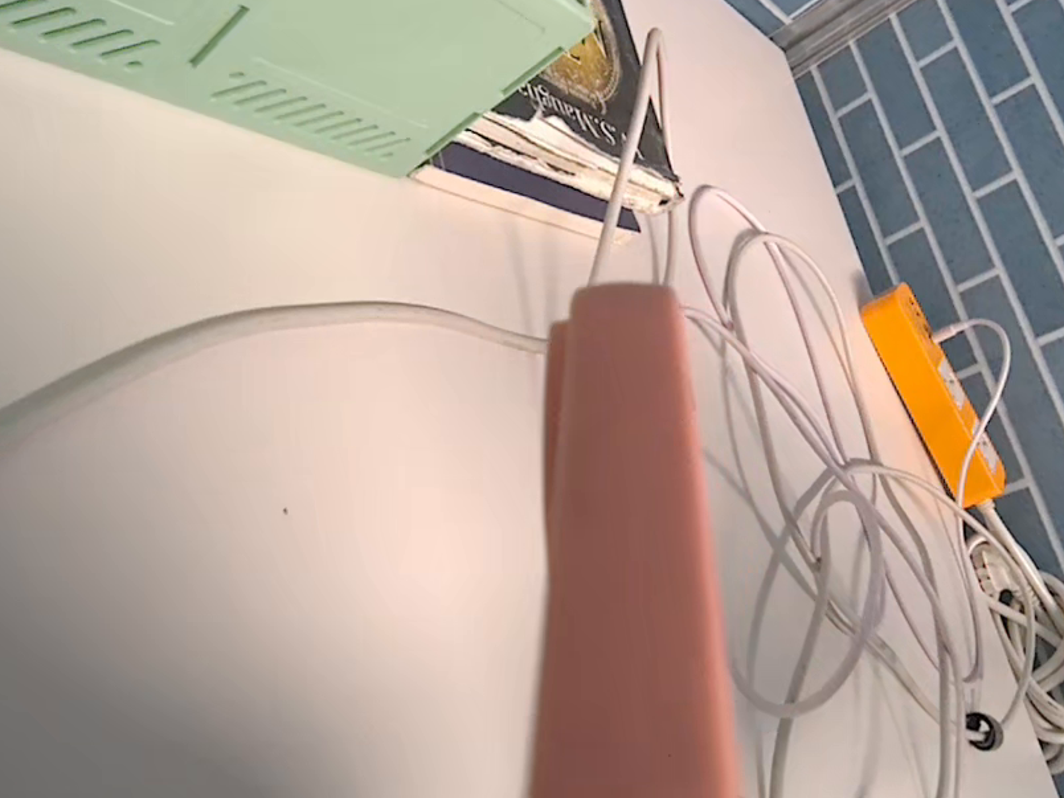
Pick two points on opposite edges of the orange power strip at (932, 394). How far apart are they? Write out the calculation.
Actual span ~ 15.2 cm
Opposite edges: (880, 298), (989, 499)
Apparent span = sqrt((989 - 880)**2 + (499 - 298)**2) = 229 px
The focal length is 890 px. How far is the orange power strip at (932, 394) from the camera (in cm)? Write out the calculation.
Distance = focal length * actual span / apparent span = 890 * 15.2 / 229 = 59.1 cm
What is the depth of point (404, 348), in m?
0.264
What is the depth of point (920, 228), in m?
0.726
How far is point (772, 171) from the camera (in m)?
0.606
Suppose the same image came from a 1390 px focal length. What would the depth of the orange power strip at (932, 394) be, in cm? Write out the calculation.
Distance = focal length * actual span / apparent span = 1390 * 15.2 / 229 = 92.3 cm
